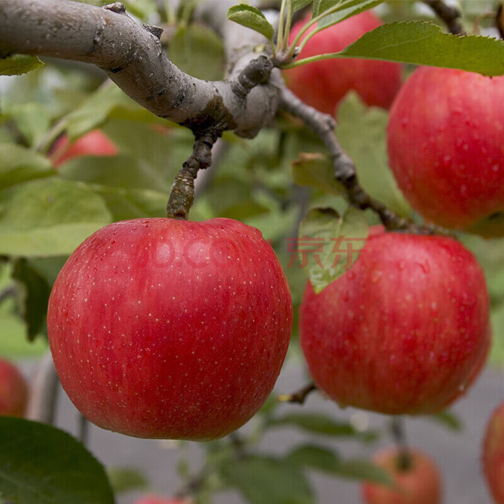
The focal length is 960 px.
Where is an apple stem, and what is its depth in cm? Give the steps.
Position in the image: (400, 443)
Edges: (395, 416), (406, 470)
Span in pixels = sqrt((406 - 395)^2 + (470 - 416)^2) = 55 px
Physical span: about 5.1 cm
Distance = focal length * physical span / span in pixels = 960 * 5.1 / 55 = 89.0 cm
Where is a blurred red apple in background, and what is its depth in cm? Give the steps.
Position in the image: (399, 325)
Edges: (316, 382), (481, 268)
Span in pixels = sqrt((481 - 316)^2 + (382 - 268)^2) = 201 px
Physical span: about 8.1 cm
Distance = focal length * physical span / span in pixels = 960 * 8.1 / 201 = 38.7 cm
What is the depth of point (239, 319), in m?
0.318
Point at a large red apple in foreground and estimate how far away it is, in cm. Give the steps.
Position in the image: (170, 326)
Edges: (51, 349), (291, 303)
Span in pixels = sqrt((291 - 51)^2 + (349 - 303)^2) = 244 px
Physical span: about 8.1 cm
Distance = focal length * physical span / span in pixels = 960 * 8.1 / 244 = 31.9 cm
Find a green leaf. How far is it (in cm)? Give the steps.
Position in the image: (369, 150)
Edges: (348, 95), (403, 216)
Span in pixels = sqrt((403 - 348)^2 + (216 - 95)^2) = 133 px
Physical span: about 6.7 cm
Distance = focal length * physical span / span in pixels = 960 * 6.7 / 133 = 48.4 cm
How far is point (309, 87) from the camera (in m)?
0.551
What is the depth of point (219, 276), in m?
0.318
